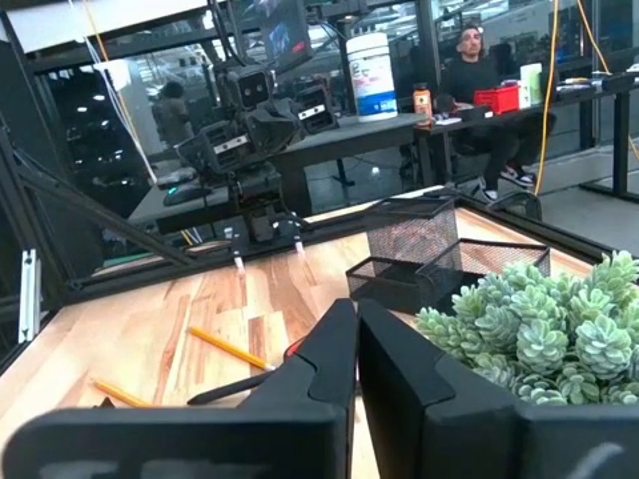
In this picture, how far from the camera is the spot at pixel (510,285) (cm)? 22.8
When you look at this picture and think about how far things are from the camera, which would you say is nearer, the spot at pixel (313,152) or the spot at pixel (64,196)? spot at pixel (64,196)
Say the depth of the spot at pixel (95,189). (Unit: cm) 345.8
